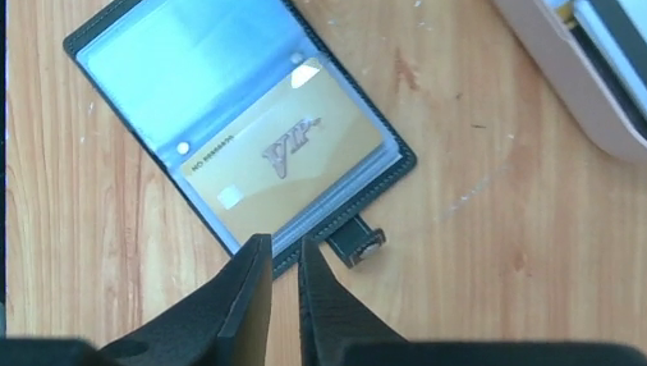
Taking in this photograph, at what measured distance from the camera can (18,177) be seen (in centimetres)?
27.2

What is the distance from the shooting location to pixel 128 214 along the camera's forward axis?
0.902 feet

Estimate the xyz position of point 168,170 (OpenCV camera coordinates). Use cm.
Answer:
(-7.7, -0.6, 26.9)

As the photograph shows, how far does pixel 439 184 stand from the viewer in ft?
0.926

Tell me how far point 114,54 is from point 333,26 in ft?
0.359

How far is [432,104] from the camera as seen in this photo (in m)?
0.282

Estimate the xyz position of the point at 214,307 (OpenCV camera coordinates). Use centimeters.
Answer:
(-1.9, 2.1, 9.3)

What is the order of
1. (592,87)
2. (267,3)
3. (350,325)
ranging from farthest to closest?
1. (267,3)
2. (592,87)
3. (350,325)

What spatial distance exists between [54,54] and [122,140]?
2.20 inches

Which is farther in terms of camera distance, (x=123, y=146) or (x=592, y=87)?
(x=123, y=146)

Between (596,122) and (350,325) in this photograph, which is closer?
(350,325)

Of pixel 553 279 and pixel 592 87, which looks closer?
pixel 592 87

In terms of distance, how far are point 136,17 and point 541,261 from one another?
0.237 metres

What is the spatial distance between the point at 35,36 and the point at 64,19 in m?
0.017

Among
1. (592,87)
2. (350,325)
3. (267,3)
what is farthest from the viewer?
(267,3)

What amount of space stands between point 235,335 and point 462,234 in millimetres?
210

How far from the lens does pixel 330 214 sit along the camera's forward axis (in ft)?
0.881

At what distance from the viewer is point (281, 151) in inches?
10.38

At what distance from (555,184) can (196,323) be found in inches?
9.59

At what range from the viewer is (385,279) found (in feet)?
0.923

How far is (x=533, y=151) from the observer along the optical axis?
0.934 feet

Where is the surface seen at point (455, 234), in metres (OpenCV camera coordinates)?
(0.067, 0.026, 0.283)

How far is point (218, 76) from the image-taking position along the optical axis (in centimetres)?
26.8
